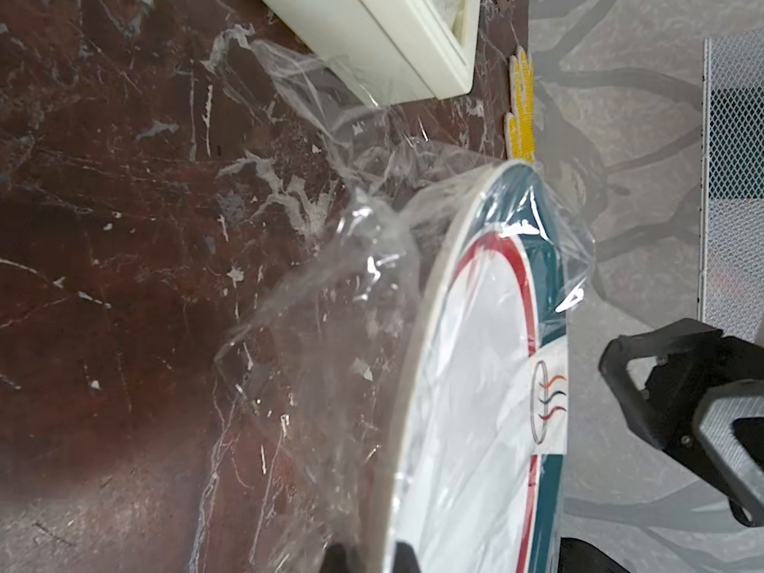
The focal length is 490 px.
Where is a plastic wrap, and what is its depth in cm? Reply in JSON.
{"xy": [396, 368], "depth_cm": 8.2}
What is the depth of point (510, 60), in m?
0.608
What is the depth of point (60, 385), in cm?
18.3
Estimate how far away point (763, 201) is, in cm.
52.0
